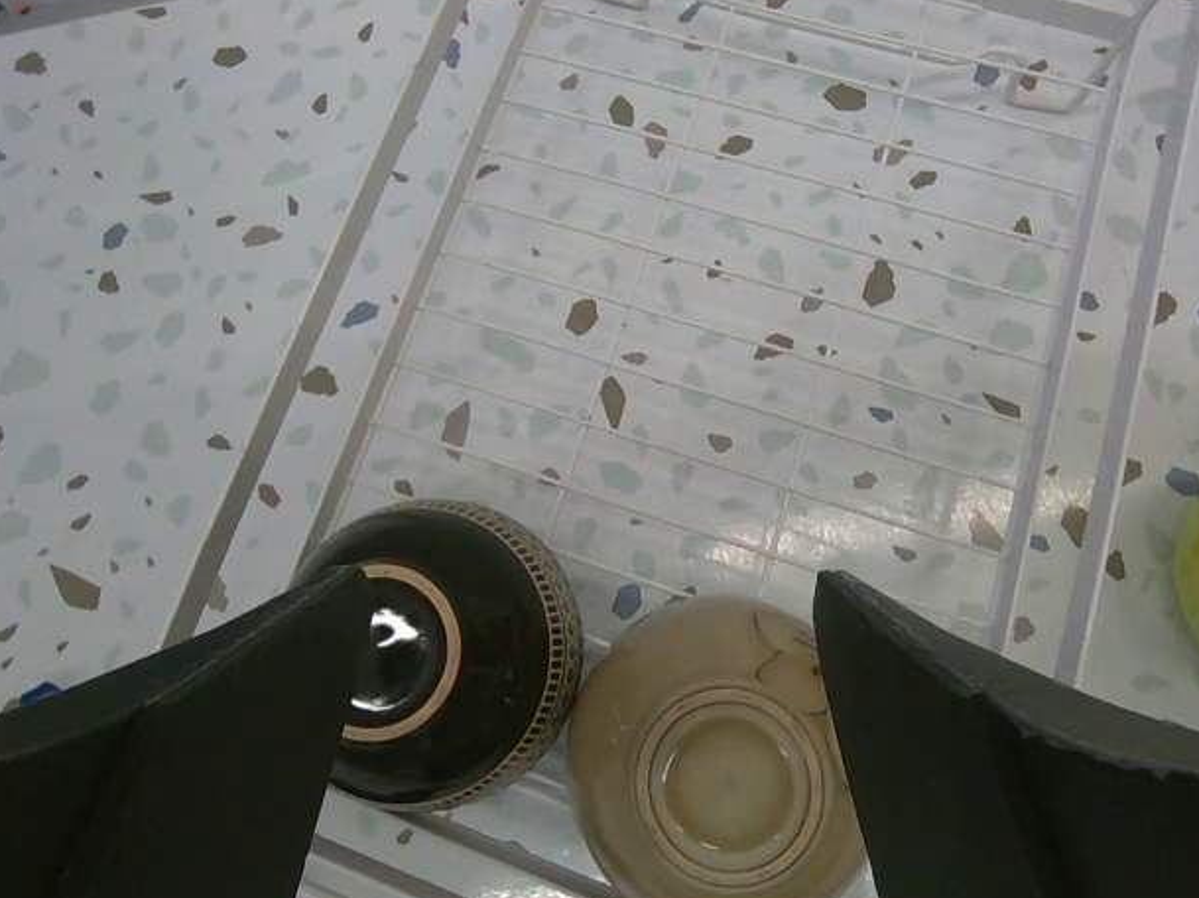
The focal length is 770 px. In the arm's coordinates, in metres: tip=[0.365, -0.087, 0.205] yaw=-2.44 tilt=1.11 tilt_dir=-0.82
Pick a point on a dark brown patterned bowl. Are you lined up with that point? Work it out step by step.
Dark brown patterned bowl: at (469, 672)
Going straight down, the gripper lands at: (638, 623)
Gap right in the image ≈ -0.049 m
Gap up in the image ≈ -0.016 m
Image right, in the arm's axes = (cos(yaw), sin(yaw)) = (cos(-2.44), sin(-2.44)) = (-0.764, -0.645)
Image up, in the arm's axes = (-sin(yaw), cos(yaw)) = (0.645, -0.764)
Move = gap right × image right + gap up × image up = -0.049 × (-0.764, -0.645) + (-0.016) × (0.645, -0.764) = (0.027, 0.044) m
Target = tip + move = (0.365, -0.087) + (0.027, 0.044) = (0.392, -0.043) m
Distance to move = √(0.027² + 0.044²) = 0.052 m
Lined up (within 0.02 m)? 0.052 ≥ 0.02, so no
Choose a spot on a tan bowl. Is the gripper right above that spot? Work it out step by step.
Tan bowl: at (705, 765)
Going straight down, the gripper lands at: (638, 623)
Gap right in the image ≈ 0.021 m
Gap up in the image ≈ -0.042 m
Image right, in the arm's axes = (cos(yaw), sin(yaw)) = (cos(-2.44), sin(-2.44)) = (-0.764, -0.645)
Image up, in the arm's axes = (-sin(yaw), cos(yaw)) = (0.645, -0.764)
Move = gap right × image right + gap up × image up = 0.021 × (-0.764, -0.645) + (-0.042) × (0.645, -0.764) = (-0.043, 0.019) m
Target = tip + move = (0.365, -0.087) + (-0.043, 0.019) = (0.322, -0.068) m
Distance to move = √((-0.043)² + 0.019²) = 0.047 m
Lined up (within 0.02 m)? 0.047 ≥ 0.02, so no
